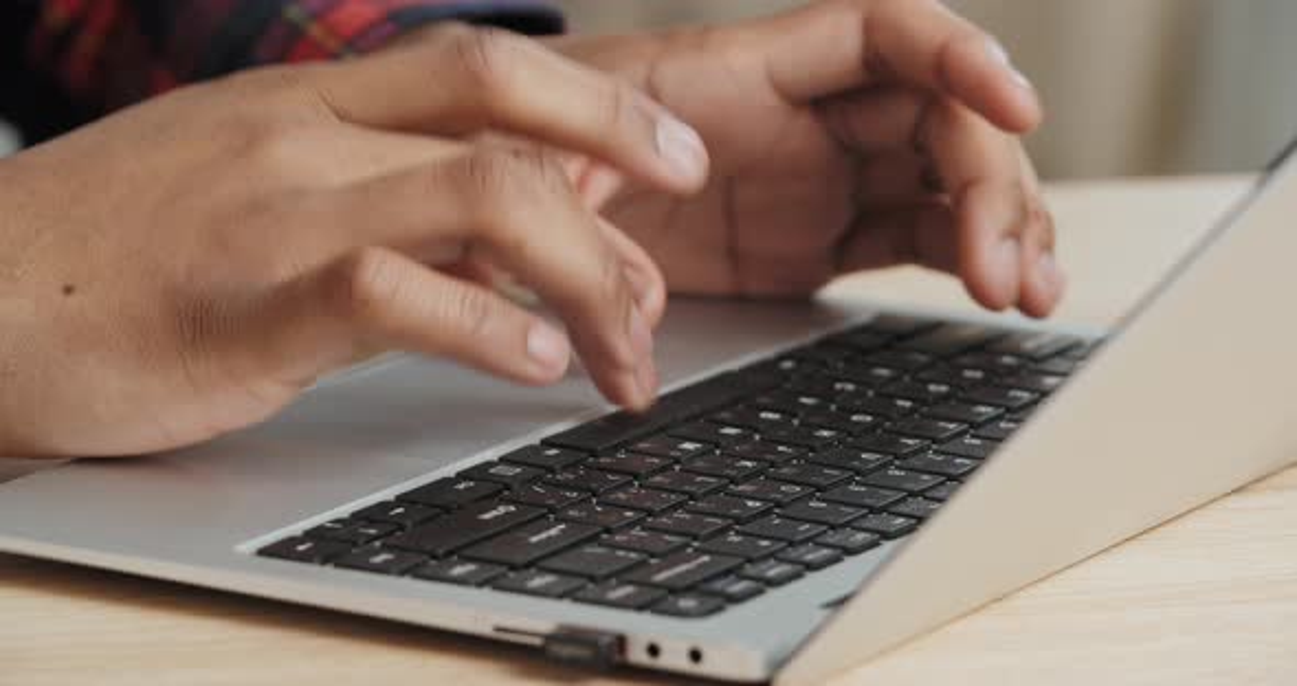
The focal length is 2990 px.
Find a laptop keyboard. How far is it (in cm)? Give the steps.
Position in the image: (719, 473)
Edge pixels: (258, 552), (1089, 355)
Size in the image = sqrt((1089 - 258)**2 + (552 - 355)**2) = 854 px
Actual size ~ 20.7 cm
Depth = focal length * actual size / size in the image = 2990 * 20.7 / 854 = 72.5 cm
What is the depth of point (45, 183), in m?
0.82
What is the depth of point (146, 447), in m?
0.78
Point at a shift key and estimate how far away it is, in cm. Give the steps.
Position in the image: (464, 528)
Edge pixels: (388, 544), (544, 511)
Size in the image = sqrt((544 - 388)**2 + (544 - 511)**2) = 159 px
Actual size ~ 3.7 cm
Depth = focal length * actual size / size in the image = 2990 * 3.7 / 159 = 69.6 cm
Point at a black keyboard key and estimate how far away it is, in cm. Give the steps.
Position in the image: (664, 412)
Edge pixels: (546, 443), (777, 377)
Size in the image = sqrt((777 - 546)**2 + (443 - 377)**2) = 240 px
Actual size ~ 6.4 cm
Depth = focal length * actual size / size in the image = 2990 * 6.4 / 240 = 79.7 cm
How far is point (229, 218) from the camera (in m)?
0.79
